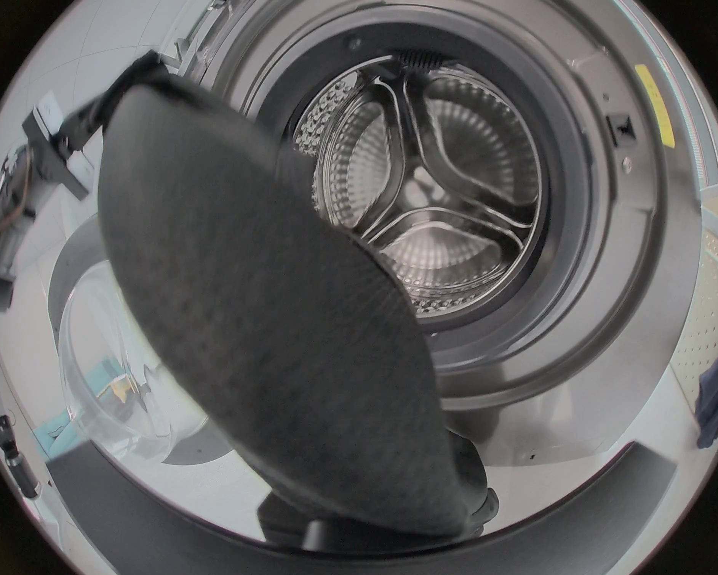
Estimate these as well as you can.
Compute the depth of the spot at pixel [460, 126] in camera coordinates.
27.5 cm
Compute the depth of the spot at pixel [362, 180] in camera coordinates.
41.6 cm
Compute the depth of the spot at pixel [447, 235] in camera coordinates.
39.3 cm
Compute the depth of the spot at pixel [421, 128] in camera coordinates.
29.9 cm
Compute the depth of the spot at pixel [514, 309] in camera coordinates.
13.8 cm
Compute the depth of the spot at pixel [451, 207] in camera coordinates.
35.6 cm
